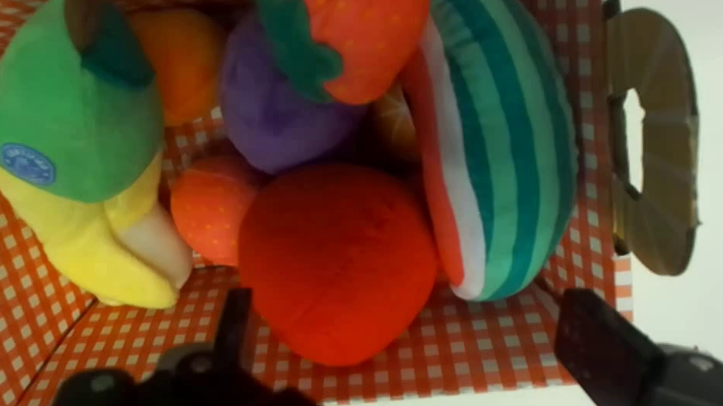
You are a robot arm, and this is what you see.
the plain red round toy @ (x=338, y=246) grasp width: 7.1 cm
